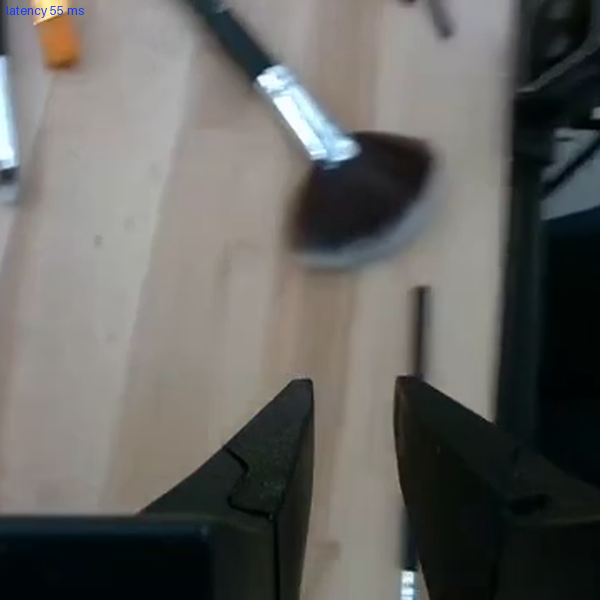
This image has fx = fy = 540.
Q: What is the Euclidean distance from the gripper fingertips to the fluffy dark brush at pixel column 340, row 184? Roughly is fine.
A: From the fingertips, the distance to the fluffy dark brush at pixel column 340, row 184 comes to 121 millimeters.
